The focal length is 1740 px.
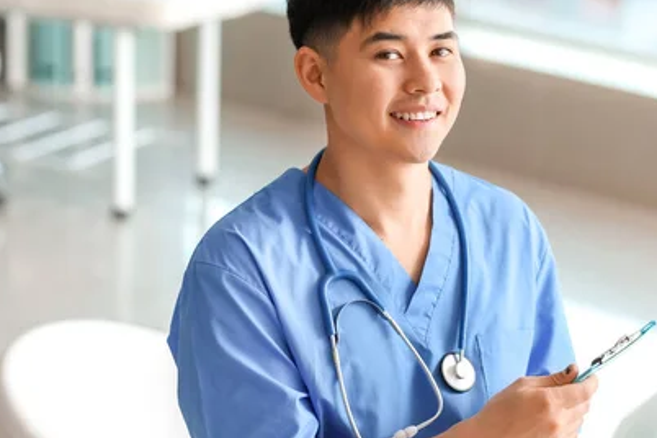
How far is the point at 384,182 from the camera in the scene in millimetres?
1759

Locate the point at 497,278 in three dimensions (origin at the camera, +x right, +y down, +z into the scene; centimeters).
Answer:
(18, 6, 184)

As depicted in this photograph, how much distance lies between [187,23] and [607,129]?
1.43m

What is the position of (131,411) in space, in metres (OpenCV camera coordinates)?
(-0.28, 0.27, 2.49)

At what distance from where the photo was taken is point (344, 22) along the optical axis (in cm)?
169

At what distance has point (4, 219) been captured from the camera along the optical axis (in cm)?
535

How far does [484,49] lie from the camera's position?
6034 millimetres

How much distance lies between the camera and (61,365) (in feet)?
8.11

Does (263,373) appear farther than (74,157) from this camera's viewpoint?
No

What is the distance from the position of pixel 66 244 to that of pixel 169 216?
1.27ft

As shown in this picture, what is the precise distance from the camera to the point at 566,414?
1557 mm

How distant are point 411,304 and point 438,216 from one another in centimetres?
12

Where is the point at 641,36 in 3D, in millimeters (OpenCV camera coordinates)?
(1053, -613, 5841)

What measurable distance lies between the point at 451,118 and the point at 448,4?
4.5 inches

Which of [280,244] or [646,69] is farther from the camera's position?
[646,69]

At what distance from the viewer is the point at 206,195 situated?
5.62 m

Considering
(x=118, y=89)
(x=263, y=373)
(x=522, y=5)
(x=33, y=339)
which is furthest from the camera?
(x=522, y=5)

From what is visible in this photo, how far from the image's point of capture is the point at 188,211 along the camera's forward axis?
17.9ft

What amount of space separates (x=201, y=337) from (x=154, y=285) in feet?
10.4

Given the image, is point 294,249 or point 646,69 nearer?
point 294,249

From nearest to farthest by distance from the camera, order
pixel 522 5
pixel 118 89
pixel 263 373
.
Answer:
pixel 263 373 < pixel 118 89 < pixel 522 5

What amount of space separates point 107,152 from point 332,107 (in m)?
4.41

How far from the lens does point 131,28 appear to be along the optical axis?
5.14 m
